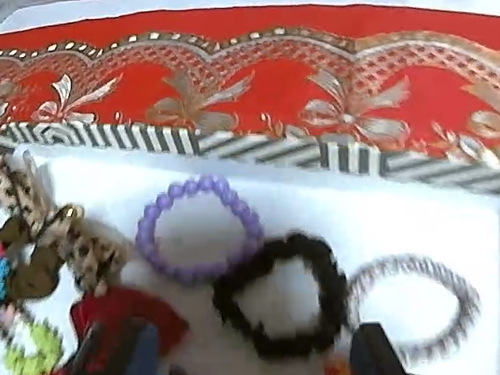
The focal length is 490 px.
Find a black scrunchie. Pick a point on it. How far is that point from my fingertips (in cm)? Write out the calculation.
Where the fingertips would meet: pixel (253, 341), depth ~ 12.9 cm
Black scrunchie: pixel (312, 251), depth ~ 23.7 cm
Ahead = object depth - fingertip depth = 23.7 - 12.9 = 10.8 cm
Right of the fingertips ~ 3.0 cm
Down from the fingertips ~ -1.5 cm
Straight-line distance = sqrt(ahead**2 + right**2 + down**2) = sqrt(10.8**2 + 3.0**2 + (-1.5)**2) = 11.3 cm
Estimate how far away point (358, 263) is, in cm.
23.3
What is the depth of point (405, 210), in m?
0.244
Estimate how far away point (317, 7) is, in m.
0.375
